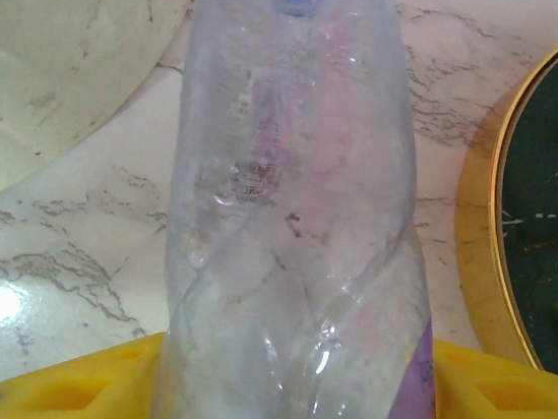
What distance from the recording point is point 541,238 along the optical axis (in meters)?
0.100

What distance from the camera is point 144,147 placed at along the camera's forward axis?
124mm

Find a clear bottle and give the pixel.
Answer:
(292, 239)

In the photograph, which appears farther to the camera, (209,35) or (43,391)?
(209,35)

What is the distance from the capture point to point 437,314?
11.4 centimetres

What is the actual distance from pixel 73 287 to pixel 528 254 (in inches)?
4.79

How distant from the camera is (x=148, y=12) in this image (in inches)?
4.34

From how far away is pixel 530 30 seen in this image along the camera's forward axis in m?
0.140

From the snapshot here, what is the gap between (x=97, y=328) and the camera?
4.36 inches

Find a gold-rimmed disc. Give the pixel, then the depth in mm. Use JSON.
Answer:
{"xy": [557, 210], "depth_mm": 102}

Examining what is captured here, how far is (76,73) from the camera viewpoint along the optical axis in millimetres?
100

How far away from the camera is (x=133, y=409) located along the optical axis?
67 millimetres

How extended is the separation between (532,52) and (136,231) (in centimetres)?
14.7

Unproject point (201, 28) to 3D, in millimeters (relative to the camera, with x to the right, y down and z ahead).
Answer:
(-25, -58, 128)

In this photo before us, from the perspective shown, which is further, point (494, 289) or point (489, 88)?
point (489, 88)

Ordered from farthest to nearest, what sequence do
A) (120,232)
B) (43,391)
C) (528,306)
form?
(120,232) > (528,306) > (43,391)

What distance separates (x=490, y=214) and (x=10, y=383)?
0.360 ft

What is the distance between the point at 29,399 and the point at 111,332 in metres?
0.047

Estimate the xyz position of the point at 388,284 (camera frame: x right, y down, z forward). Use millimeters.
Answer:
(20, 14, 74)
